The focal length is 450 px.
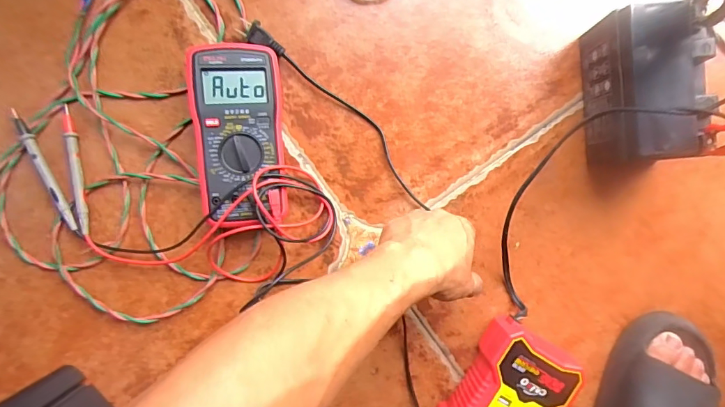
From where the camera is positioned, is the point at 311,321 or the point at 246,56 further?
the point at 246,56

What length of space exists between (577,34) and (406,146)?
0.232 metres

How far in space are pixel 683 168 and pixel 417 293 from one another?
1.290 feet

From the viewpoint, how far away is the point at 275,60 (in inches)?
18.79

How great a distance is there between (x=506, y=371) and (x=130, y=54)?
520 mm

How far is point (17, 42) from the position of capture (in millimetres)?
501

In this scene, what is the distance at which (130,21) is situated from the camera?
1.635ft

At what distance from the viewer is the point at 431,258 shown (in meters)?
0.332

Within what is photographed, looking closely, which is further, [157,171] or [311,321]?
[157,171]

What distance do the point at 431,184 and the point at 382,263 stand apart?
0.210 metres

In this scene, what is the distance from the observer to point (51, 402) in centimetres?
46.1

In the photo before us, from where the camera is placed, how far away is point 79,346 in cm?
51.0

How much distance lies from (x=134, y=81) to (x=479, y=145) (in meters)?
0.383

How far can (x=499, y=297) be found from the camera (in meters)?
0.499

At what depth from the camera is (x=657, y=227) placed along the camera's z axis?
1.635 feet

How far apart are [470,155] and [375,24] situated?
0.594 feet

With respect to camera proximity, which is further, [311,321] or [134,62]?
[134,62]

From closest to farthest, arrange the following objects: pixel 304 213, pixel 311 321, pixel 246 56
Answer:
pixel 311 321, pixel 246 56, pixel 304 213

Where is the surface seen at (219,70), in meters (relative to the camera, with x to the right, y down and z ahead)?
(-0.143, -0.135, 0.460)

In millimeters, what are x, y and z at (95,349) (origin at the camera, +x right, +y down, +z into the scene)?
(-295, 162, 509)

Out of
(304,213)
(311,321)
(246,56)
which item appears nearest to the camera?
(311,321)

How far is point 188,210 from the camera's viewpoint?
1.665 ft

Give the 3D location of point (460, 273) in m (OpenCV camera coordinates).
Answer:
(0.079, 0.056, 0.354)
